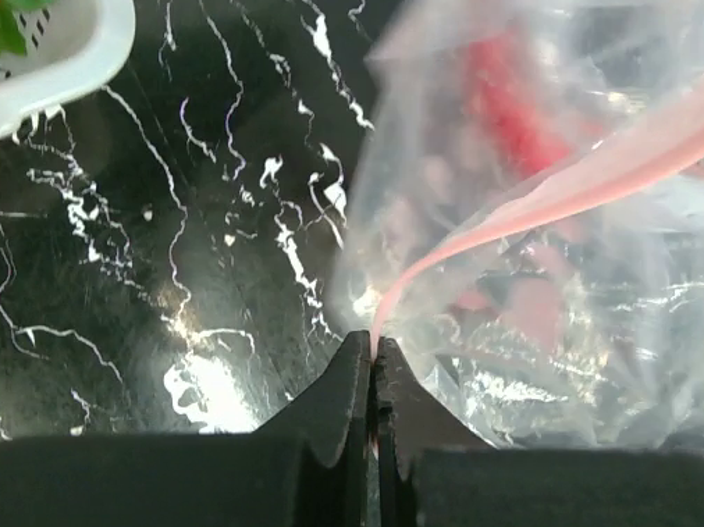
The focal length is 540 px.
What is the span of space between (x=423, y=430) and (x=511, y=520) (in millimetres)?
50

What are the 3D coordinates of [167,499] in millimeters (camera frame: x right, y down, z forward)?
(-11, 14, 32)

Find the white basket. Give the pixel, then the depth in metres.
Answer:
(67, 68), 0.215 metres

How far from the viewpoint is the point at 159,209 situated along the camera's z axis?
32.6 cm

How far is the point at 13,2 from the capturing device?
21.5 centimetres

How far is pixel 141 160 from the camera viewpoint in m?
0.323

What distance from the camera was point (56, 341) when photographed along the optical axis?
300 mm

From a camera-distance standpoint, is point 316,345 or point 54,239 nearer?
point 54,239

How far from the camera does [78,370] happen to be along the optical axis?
0.997 ft

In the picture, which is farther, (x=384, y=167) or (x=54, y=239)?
(x=384, y=167)

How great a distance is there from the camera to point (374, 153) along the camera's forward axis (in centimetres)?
39.1

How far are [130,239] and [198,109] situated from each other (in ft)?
0.295

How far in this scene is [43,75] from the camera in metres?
0.211

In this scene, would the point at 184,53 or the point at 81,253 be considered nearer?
the point at 81,253

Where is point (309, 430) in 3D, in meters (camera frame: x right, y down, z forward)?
(-0.006, 0.025, 0.080)

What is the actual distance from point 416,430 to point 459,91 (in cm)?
38.7

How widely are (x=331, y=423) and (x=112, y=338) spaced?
0.266 metres

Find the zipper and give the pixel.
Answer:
(603, 173)

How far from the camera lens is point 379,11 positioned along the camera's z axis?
1.308ft
